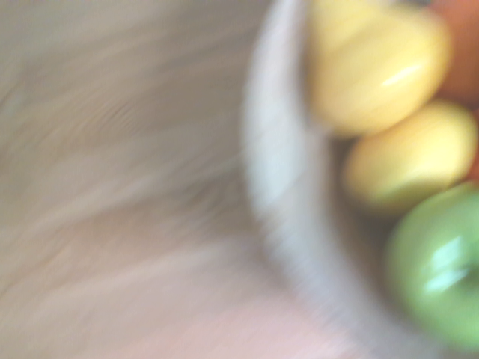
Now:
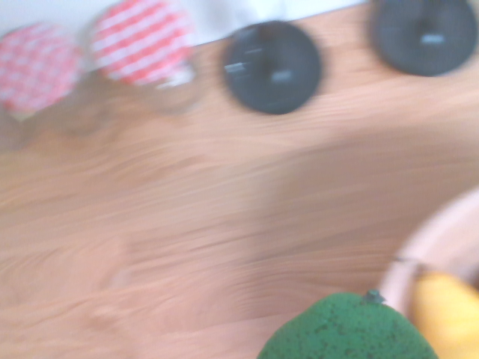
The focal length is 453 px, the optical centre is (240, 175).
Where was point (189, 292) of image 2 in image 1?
[61, 129]
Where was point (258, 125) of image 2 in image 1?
out of view
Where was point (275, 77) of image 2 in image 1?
out of view
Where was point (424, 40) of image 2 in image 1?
out of view
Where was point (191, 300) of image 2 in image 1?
[63, 137]
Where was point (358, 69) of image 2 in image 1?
out of view
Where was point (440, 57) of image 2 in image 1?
out of view
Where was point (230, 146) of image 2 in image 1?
out of view
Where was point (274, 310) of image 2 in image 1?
[154, 133]
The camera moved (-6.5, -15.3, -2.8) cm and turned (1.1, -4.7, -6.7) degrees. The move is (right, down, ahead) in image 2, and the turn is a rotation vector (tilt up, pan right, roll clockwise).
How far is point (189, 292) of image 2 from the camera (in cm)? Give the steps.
Match in image 1: (61, 129)
Lens distortion: small
Corrected for the turn = (61, 129) rotated by (-1.1, 4.7, 6.7) degrees = (109, 121)
Shift in y = 121 - 292 = -171 px
Pixels from centre = 121 - 175 = -54 px
Depth = (focal length * move down - pixels from centre * move ahead) / shift = (453 * (-15.3) - (-54) * (-2.8)) / (-171) = (-6930.9 - 151.2) / (-171) = -7082.1 / (-171) = 41.4 cm
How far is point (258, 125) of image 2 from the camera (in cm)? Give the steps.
Match in image 1: out of view, so can't triangulate
Depth: about 44.7 cm
